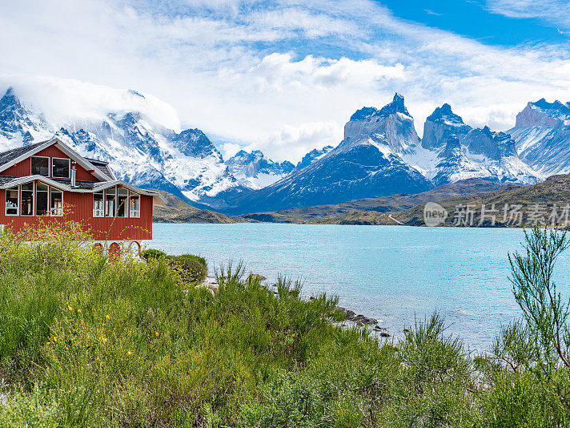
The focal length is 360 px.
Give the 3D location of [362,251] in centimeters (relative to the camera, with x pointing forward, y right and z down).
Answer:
(7405, 1565, 758)

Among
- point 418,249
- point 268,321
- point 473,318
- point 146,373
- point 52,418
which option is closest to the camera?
point 52,418

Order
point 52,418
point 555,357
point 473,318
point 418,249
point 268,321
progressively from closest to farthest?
point 52,418, point 555,357, point 268,321, point 473,318, point 418,249

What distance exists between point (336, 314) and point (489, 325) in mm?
15185

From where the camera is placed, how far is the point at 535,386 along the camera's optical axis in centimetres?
427

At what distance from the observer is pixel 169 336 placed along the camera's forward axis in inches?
246

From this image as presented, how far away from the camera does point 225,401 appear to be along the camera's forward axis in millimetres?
5119

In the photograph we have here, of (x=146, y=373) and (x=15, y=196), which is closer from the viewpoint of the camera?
(x=146, y=373)

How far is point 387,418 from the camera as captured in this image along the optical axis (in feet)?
14.7

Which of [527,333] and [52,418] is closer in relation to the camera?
[52,418]

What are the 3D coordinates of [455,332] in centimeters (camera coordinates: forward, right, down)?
(2041, 952, 659)

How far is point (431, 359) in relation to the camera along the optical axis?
6414mm

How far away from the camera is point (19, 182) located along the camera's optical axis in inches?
957

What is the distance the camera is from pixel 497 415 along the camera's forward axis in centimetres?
407

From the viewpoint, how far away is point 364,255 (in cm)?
6603

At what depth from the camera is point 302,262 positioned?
52.1m

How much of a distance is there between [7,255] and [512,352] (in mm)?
12796

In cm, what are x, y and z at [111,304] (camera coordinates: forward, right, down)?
(655, -313, 163)

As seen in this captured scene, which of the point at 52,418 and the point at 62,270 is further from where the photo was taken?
the point at 62,270

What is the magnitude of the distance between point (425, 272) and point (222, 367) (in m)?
45.3

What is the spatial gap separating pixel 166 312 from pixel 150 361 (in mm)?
2728

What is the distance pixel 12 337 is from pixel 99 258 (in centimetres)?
476

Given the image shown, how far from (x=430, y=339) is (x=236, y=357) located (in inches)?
158
